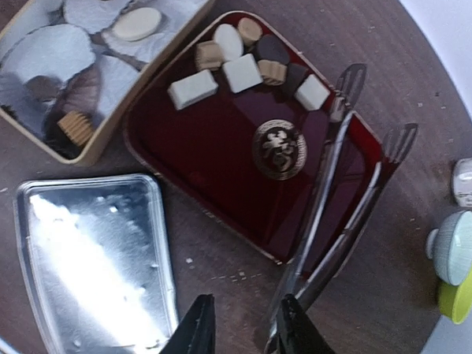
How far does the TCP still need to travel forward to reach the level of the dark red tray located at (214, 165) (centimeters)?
About 13.9cm

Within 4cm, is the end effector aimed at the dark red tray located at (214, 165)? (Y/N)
Y

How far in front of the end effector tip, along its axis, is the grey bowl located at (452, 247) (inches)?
About 5.4in

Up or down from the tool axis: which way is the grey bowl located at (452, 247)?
Down

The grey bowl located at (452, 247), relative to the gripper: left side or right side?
Right

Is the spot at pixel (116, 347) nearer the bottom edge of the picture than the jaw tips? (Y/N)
Y

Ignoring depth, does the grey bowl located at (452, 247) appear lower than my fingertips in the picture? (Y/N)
N

